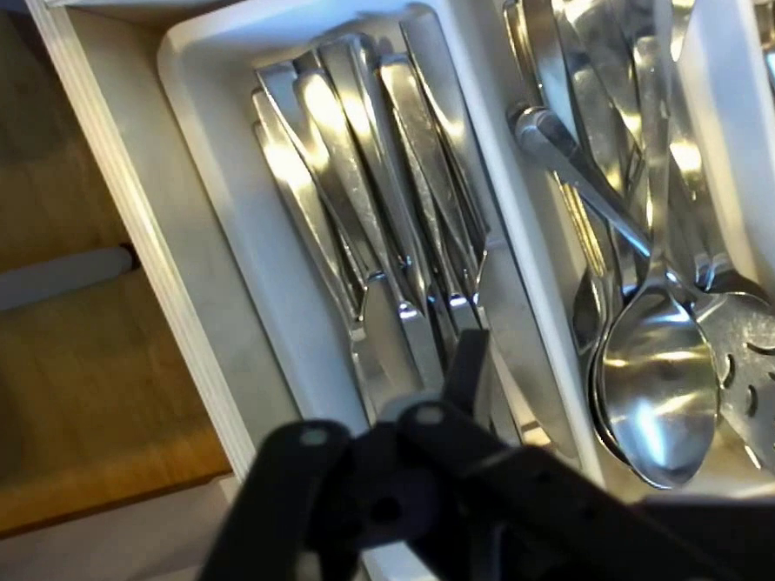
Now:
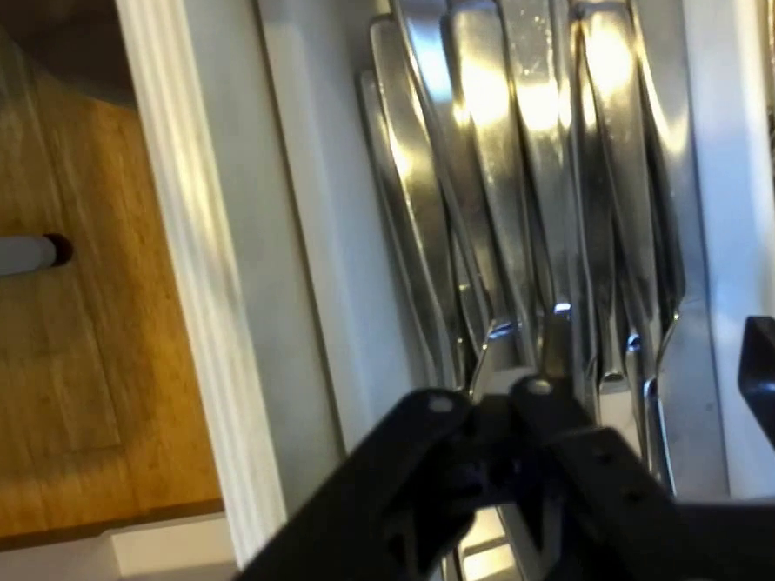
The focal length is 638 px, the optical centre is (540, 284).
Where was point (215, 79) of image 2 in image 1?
[147, 165]
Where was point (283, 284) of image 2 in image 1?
[213, 267]
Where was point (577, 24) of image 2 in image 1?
[377, 73]
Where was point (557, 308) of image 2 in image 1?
[405, 256]
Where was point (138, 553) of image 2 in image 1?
hidden
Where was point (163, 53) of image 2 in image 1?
[116, 160]
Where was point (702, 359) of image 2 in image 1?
[510, 274]
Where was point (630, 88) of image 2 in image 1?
[421, 108]
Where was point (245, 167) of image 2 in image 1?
[175, 207]
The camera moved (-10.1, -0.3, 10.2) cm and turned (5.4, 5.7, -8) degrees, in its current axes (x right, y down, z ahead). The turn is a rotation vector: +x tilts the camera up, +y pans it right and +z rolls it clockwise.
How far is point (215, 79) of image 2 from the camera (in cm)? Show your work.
Match in image 1: (147, 165)
Lens distortion: small
Corrected for the turn = (147, 165) rotated by (-5.4, -5.7, 8) degrees = (80, 160)
Parallax in x = 80 - 215 = -135 px
Pixels from centre = 80 - 540 = -460 px
Depth = (focal length · move right - pixels from centre · move ahead) / parallax = (638 · (-10.1) - (-460) · 10.2) / (-135) = (-6443.8 - (-4692)) / (-135) = -1751.8 / (-135) = 13.0 cm
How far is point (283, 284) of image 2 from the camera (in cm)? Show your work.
Match in image 1: (213, 267)
Lens distortion: small
Corrected for the turn = (213, 267) rotated by (-5.4, -5.7, 8) degrees = (131, 275)
Parallax in x = 131 - 283 = -152 px
Pixels from centre = 131 - 540 = -409 px
Depth = (focal length · move right - pixels from centre · move ahead) / parallax = (638 · (-10.1) - (-409) · 10.2) / (-152) = (-6443.8 - (-4171.8)) / (-152) = -2272 / (-152) = 14.9 cm
